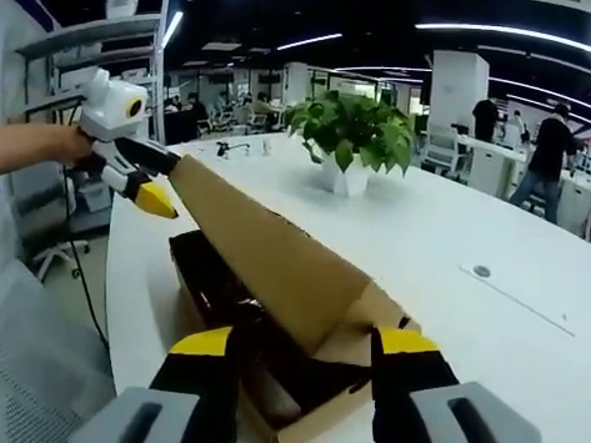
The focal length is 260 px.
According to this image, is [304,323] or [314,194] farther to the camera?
[314,194]

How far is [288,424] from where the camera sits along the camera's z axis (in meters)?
0.144

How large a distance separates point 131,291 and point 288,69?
253.07 inches

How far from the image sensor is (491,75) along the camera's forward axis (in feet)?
13.493

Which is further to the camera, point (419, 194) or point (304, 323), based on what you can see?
point (419, 194)

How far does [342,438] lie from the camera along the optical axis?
0.606 feet

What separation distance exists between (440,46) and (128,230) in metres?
6.153

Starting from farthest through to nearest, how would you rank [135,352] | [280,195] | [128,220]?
[280,195] > [128,220] > [135,352]

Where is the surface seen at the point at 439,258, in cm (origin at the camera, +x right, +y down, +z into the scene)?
(28.2, 7.5, 46.2)

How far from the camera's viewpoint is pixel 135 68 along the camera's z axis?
8.737 feet

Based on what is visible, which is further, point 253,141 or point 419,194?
point 253,141

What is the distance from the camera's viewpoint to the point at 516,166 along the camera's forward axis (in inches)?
92.94

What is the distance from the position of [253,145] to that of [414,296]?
48.49 inches

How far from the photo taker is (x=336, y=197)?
2.405ft

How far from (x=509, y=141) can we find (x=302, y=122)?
17.150ft

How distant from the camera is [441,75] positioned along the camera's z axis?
4329 mm

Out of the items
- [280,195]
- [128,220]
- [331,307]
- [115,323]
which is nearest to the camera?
[331,307]

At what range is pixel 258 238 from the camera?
0.147 metres

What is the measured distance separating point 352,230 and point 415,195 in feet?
1.167

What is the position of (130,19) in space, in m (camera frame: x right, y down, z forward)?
(-1.320, -1.580, 1.297)

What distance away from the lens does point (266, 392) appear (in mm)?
178

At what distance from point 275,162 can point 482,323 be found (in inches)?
37.16

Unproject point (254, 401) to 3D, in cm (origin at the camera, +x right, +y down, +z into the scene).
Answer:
(-3.3, 14.0, 16.9)
